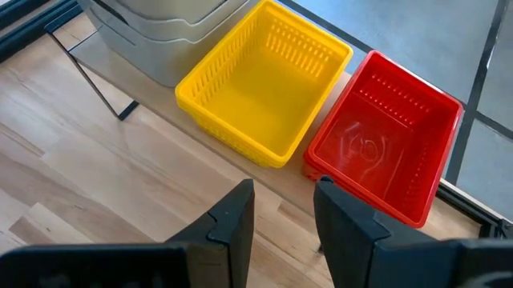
Give the horizontal offset in the image from the fingertips to the yellow baskets located at (264, 84). Use mm. Reply in plain English.
=> 7 millimeters left to line up with the yellow baskets located at (264, 84).
Which way must you shift to be aligned with the red baskets located at (385, 140): left or right? Tell me briefly.
=> Looks like right.
How far forward, along the gripper's axis, is the red baskets located at (385, 140) from the tips of the jaws, in mm? Tell me briefly.
=> About 199 millimeters.
Is the gripper going to be short of the yellow baskets located at (264, 84) even after moving 500 millimeters in the direction it points? (yes/no)
=> No.
